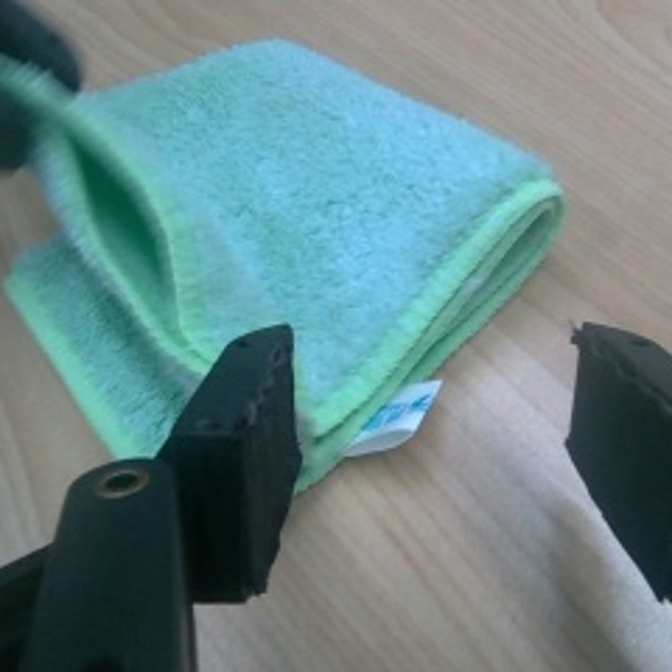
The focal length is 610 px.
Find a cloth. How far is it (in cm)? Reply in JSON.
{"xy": [351, 211], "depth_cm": 16.2}
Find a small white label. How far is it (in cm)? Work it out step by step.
Pixel: (399, 418)
Edges: (365, 454), (438, 381)
Size in pixels = sqrt((438 - 365)^2 + (454 - 381)^2) = 103 px
Real size ≈ 2.4 cm
Depth = focal length * real size / size in pixels = 610 * 2.4 / 103 = 14.2 cm
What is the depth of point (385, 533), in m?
0.136
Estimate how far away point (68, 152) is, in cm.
14.3
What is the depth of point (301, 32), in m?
0.255
